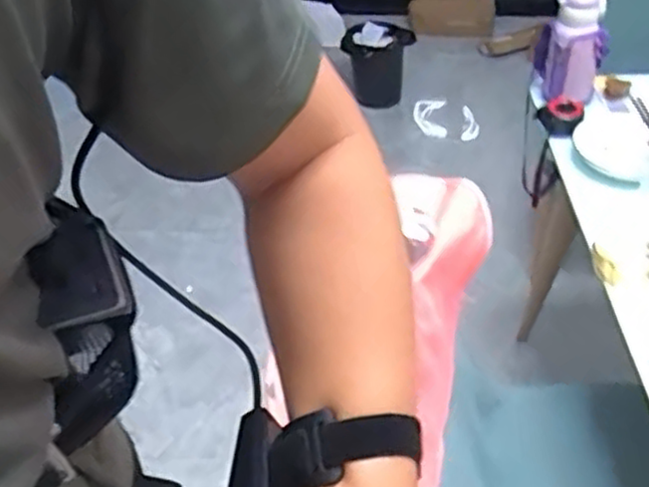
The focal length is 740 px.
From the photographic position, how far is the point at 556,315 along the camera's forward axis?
1.850 metres

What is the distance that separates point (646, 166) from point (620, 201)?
7.6 cm

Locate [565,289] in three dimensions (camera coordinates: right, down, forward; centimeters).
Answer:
(63.1, 11.9, 186.2)

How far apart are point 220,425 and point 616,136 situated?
1.099m

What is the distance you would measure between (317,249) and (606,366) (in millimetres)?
1499

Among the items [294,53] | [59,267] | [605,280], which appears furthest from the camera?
[605,280]

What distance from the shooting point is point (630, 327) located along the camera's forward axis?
0.889 metres

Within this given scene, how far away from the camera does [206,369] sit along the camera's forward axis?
1.875 meters

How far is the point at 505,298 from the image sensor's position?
1987mm

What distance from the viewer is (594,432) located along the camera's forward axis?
1098 millimetres

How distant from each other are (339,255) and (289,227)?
0.110 ft

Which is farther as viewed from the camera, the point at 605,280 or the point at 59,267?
the point at 605,280

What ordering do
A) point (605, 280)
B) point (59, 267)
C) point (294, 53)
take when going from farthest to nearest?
1. point (605, 280)
2. point (59, 267)
3. point (294, 53)

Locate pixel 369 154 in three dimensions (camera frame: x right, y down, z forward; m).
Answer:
(0.026, -0.048, 0.409)

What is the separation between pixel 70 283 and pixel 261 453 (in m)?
0.130

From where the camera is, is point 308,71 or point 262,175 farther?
point 262,175

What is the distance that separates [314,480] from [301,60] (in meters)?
0.202

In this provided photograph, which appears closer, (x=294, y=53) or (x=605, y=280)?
(x=294, y=53)

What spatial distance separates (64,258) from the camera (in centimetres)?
39.8

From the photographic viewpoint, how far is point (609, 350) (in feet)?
5.534

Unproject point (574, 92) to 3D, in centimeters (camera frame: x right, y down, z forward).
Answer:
(44.8, -27.1, 128.0)

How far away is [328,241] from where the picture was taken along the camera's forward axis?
1.255 ft

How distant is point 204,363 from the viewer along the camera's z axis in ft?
6.187
